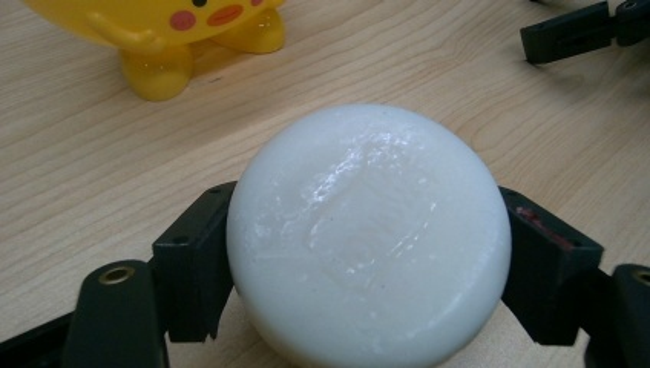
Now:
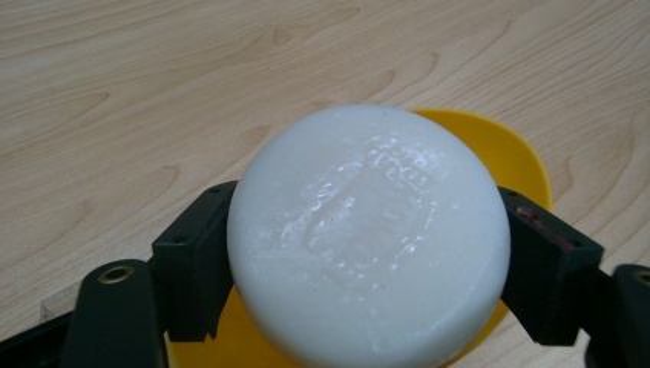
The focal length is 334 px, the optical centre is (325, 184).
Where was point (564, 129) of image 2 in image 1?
out of view
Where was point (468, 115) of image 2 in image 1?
out of view
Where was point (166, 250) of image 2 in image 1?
on the gripper
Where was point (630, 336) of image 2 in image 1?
on the gripper
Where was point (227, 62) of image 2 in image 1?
out of view
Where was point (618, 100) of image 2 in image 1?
out of view
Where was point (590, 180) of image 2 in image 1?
out of view
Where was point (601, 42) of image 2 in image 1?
out of view
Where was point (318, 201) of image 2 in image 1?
moved
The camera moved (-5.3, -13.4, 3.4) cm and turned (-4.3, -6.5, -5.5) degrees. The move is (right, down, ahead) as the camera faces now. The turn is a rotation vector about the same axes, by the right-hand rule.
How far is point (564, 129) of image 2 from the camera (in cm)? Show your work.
Match in image 1: out of view, so can't triangulate
Depth by eye ≈ 18.8 cm
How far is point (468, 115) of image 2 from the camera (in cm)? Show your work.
Match in image 1: out of view, so can't triangulate
Depth by eye ≈ 11.9 cm
